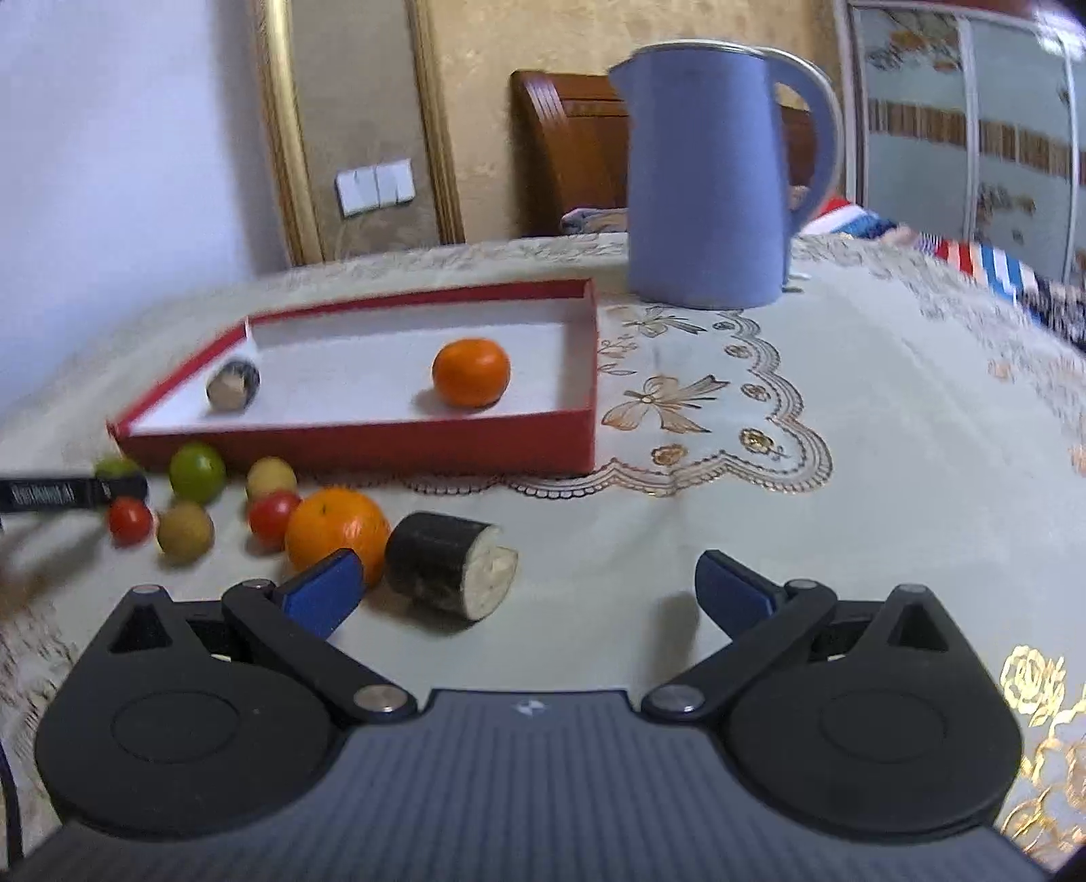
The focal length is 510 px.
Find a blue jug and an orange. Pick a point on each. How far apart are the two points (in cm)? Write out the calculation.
Blue jug: pixel (710, 222), depth ≈ 36.1 cm
Orange: pixel (469, 372), depth ≈ 26.8 cm
Offset in the image plane ≈ 22.2 cm
Depth offset = 36.1 − 26.8 = 9.3 cm
Distance = √(offset in the image plane² + depth offset²) = √(22.2² + 9.3²) = 24.1 cm
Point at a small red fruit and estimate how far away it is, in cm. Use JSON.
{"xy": [129, 519], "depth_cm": 20.4}
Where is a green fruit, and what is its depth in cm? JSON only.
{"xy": [197, 469], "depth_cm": 22.5}
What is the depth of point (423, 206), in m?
1.07
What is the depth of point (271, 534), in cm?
19.6
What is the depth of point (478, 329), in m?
0.38
